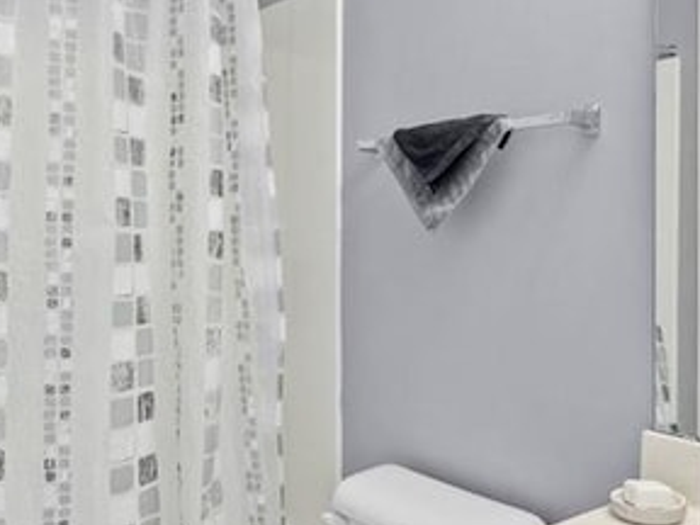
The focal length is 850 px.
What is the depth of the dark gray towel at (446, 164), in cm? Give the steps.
Opposite edges: (384, 141), (507, 141)
Real span ≈ 23.1 cm
Span in pixels = 507 - 384 = 123 px
Depth = focal length * real span / span in pixels = 850 * 23.1 / 123 = 159.6 cm
